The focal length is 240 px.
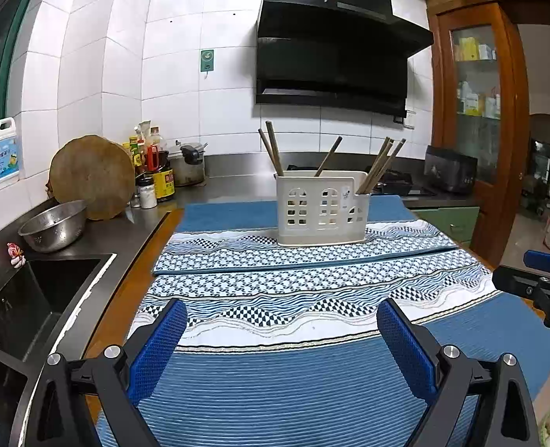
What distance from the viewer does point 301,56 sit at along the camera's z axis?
101.0 centimetres

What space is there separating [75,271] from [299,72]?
123.5 centimetres

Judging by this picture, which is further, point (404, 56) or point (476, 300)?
point (404, 56)

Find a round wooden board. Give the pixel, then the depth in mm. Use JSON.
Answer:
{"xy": [91, 175], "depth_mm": 633}

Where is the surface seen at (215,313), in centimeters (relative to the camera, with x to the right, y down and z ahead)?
(-8.5, 12.6, 31.6)

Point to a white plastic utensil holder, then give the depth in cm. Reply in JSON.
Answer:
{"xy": [320, 208], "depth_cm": 46.1}

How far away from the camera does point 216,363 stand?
9.33 inches

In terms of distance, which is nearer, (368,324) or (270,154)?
(368,324)

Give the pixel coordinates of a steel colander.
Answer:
[53, 225]

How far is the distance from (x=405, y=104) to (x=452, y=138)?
1.362 ft

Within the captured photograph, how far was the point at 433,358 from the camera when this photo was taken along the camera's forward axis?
0.195ft

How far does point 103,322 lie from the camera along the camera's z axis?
278 millimetres

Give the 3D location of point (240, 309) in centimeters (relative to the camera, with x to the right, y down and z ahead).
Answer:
(-4.9, 12.1, 32.4)

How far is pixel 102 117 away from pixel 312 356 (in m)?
1.001

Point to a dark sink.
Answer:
(25, 292)

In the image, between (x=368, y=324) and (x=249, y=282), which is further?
(x=249, y=282)

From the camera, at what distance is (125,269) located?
0.433 meters

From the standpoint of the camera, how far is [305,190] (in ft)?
1.459

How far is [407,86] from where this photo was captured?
3.939ft

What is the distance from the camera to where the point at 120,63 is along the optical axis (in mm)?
726

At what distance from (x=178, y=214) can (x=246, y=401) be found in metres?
0.606
